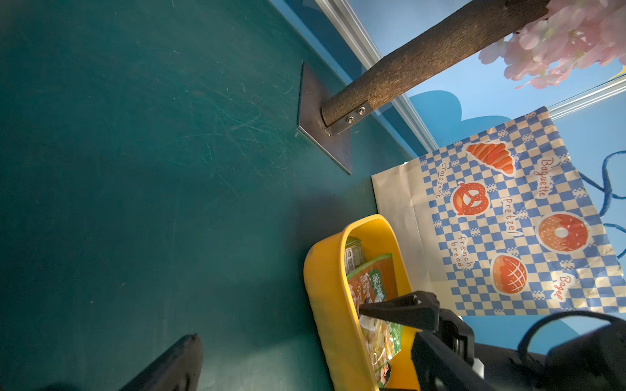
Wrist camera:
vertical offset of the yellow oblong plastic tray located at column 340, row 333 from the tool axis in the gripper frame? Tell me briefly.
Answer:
The gripper should go 9.6 cm down.
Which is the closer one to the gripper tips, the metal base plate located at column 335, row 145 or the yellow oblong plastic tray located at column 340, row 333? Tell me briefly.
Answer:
It's the yellow oblong plastic tray.
